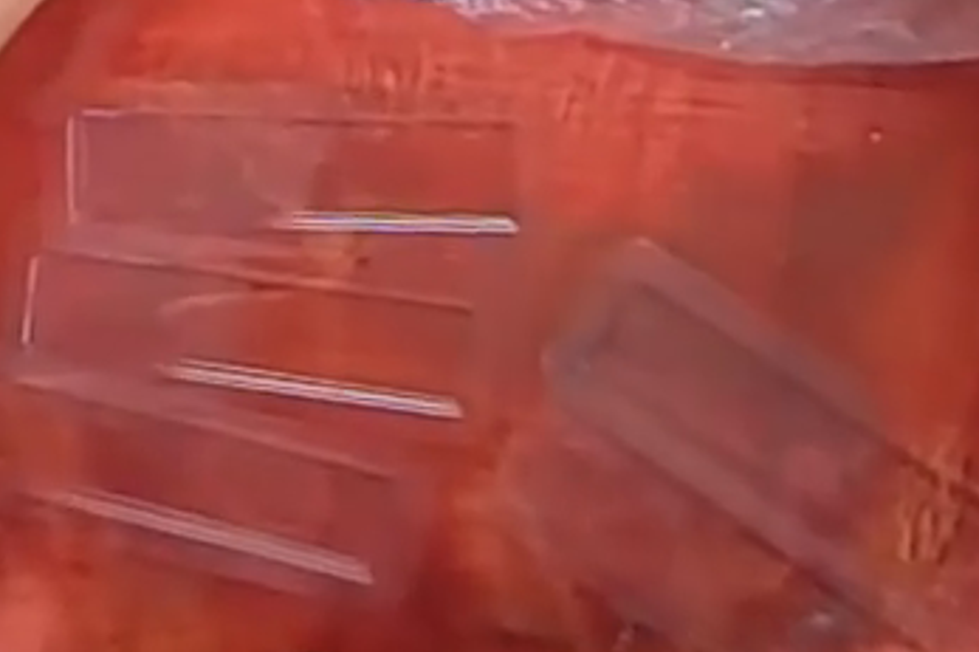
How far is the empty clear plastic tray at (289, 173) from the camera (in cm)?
43.6
